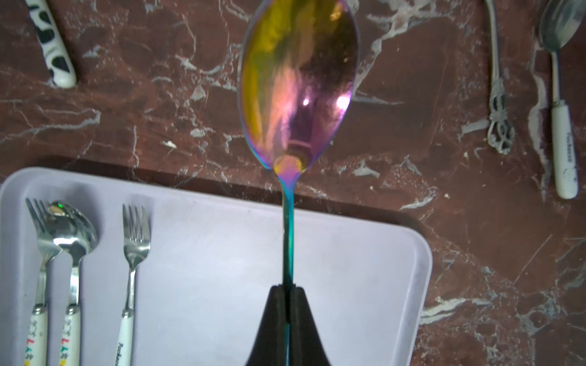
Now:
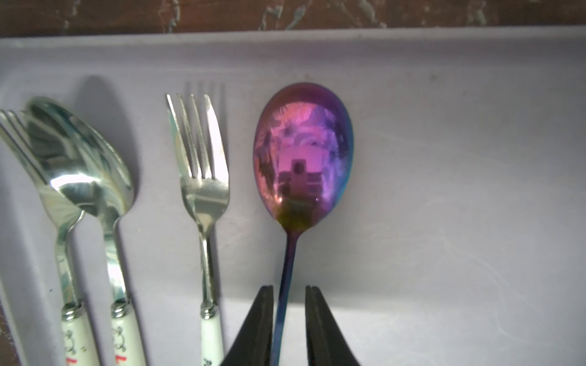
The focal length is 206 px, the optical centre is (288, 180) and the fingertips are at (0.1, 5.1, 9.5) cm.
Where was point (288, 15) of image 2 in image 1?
[189, 174]
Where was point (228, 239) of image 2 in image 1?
[145, 273]
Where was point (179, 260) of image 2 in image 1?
[115, 282]
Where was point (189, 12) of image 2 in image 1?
[143, 164]
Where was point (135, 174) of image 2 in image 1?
[98, 234]
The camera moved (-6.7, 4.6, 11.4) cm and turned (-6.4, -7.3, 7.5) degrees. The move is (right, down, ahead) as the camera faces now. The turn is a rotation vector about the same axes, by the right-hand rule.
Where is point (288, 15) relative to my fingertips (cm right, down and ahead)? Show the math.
Same point in image 1: (189, 174)
Lens distortion: small, but non-square pixels can throw off triangulation
Depth by eye: about 8.4 cm
Right of the camera: about 0.0 cm
Down from the camera: about -6.3 cm
Offset = (right, down, depth) - fingertips = (0.0, -6.3, 8.4) - (0.1, 5.1, 9.5) = (-0.1, -11.4, -1.1) cm
Between the fingers? no
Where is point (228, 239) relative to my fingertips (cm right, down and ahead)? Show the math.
Same point in image 1: (145, 273)
Lens distortion: small
Without the rotation = (145, 273) rotated by (6.4, 7.3, -7.5) degrees = (196, 255)
Disparity in x = 196 - 228 = -32 px
Pixels from centre = 196 - 288 = -92 px
Depth = (focal length * move right - pixels from centre * move ahead) / disparity = (206 * (-6.7) - (-92) * 11.4) / (-32) = (-1380.2 - (-1048.8)) / (-32) = -331.4 / (-32) = 10.4 cm
Right of the camera: about -3.0 cm
Down from the camera: about 2.8 cm
Offset = (right, down, depth) - fingertips = (-3.0, 2.8, 10.4) - (0.1, 5.1, 9.5) = (-3.1, -2.3, 0.9) cm
Between the fingers? no
